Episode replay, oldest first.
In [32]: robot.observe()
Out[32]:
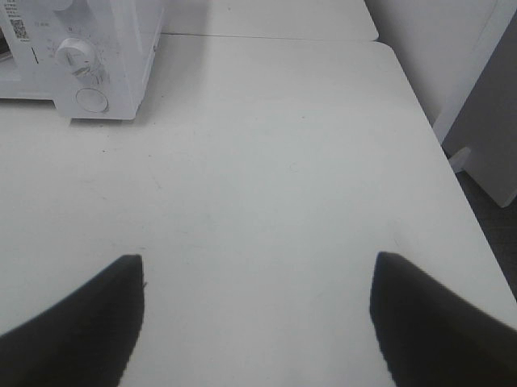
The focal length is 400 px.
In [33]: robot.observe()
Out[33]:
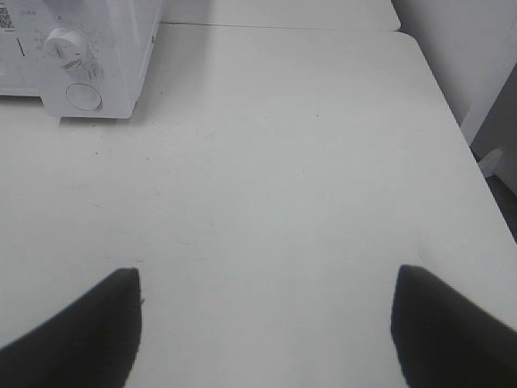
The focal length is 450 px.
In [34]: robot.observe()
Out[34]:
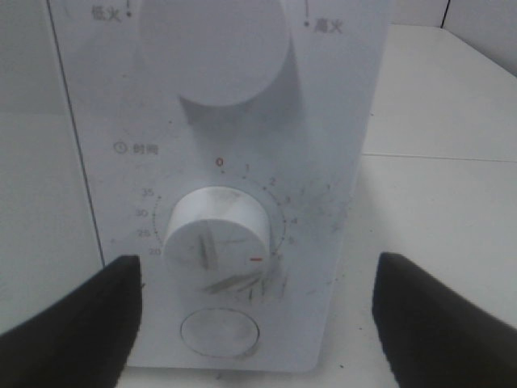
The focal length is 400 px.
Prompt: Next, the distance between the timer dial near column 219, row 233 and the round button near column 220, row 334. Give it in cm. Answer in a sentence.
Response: The segment joining the timer dial near column 219, row 233 and the round button near column 220, row 334 has a length of 7.7 centimeters.

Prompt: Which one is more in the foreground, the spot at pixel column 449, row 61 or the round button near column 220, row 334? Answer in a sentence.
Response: Measured from the camera, the closer of the spot at pixel column 449, row 61 and the round button near column 220, row 334 is the round button near column 220, row 334.

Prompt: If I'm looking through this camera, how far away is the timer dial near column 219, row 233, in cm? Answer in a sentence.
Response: The depth of the timer dial near column 219, row 233 is 13.2 centimeters.

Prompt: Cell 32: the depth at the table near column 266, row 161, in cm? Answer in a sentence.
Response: The distance between the camera and the table near column 266, row 161 comes out to 50.2 centimeters.

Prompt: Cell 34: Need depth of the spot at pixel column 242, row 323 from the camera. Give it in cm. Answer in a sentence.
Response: The spot at pixel column 242, row 323 lies at roughly 18.2 centimeters from the camera.

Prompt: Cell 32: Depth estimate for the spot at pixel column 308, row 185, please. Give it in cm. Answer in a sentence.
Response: The camera is separated from the spot at pixel column 308, row 185 by 47.8 centimeters.

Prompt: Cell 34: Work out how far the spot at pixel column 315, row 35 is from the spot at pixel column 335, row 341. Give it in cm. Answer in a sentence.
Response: Going straight from the spot at pixel column 315, row 35 to the spot at pixel column 335, row 341 covers 18.8 centimeters.

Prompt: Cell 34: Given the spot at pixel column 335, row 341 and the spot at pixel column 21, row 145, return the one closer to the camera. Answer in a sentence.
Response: Of the spot at pixel column 335, row 341 and the spot at pixel column 21, row 145, nearest the camera position is the spot at pixel column 21, row 145.

